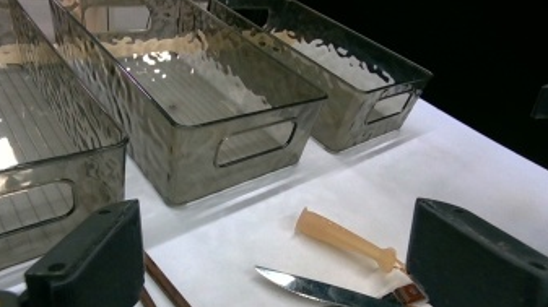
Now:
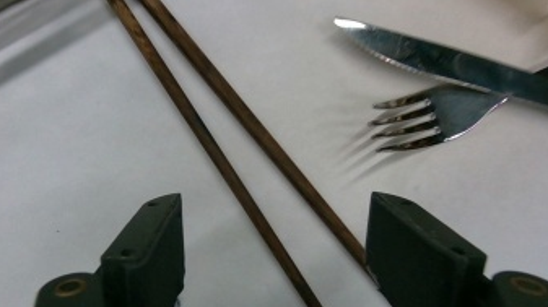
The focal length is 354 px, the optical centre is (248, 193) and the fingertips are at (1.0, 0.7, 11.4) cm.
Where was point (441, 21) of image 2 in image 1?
[318, 270]
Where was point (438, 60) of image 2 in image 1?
[319, 291]
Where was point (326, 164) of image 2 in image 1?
out of view
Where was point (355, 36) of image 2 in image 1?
[269, 277]
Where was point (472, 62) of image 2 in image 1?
[341, 292]
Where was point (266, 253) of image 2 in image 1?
out of view
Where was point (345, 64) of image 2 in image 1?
[264, 293]
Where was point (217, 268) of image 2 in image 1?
out of view
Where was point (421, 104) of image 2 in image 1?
out of view
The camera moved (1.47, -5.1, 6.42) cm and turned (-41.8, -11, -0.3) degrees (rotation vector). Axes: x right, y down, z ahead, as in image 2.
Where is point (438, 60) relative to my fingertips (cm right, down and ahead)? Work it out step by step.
Match in image 1: (319, 291)
Lens distortion: small
Corrected for the turn = (319, 291) rotated by (41.8, 11, 0.3) degrees = (405, 15)
Parallax in y = 15 - 60 = -45 px
Pixels from centre = 15 - 193 = -178 px
Depth = (focal length * move down - pixels from centre * move ahead) / parallax = (354 * (-5.1) - (-178) * 6.42) / (-45) = (-1805.4 - (-1142.76)) / (-45) = -662.64 / (-45) = 14.7 cm
Right of the camera = (x - centre x) * depth / focal length = (438 - 248) * 14.7 / 354 = 7.9 cm
Down from the camera = (y - centre y) * depth / focal length = (60 - 193) * 14.7 / 354 = -5.5 cm
Offset = (right, down, depth) - fingertips = (7.9, -5.5, 14.7) - (1.0, 0.7, 11.4) = (6.9, -6.2, 3.3) cm
Would closing now pinch that exact spot? no
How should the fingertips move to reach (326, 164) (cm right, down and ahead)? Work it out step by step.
Match in image 1: out of view, so can't triangulate
Estimated depth: about 15.2 cm
Right of the camera = (x - centre x) * depth / focal length = (326 - 248) * 15.2 / 354 = 3.3 cm
Down from the camera = (y - centre y) * depth / focal length = (164 - 193) * 15.2 / 354 = -1.2 cm
Offset = (right, down, depth) - fingertips = (3.3, -1.2, 15.2) - (1.0, 0.7, 11.4) = (2.3, -1.9, 3.8) cm
Would closing now pinch that exact spot? no
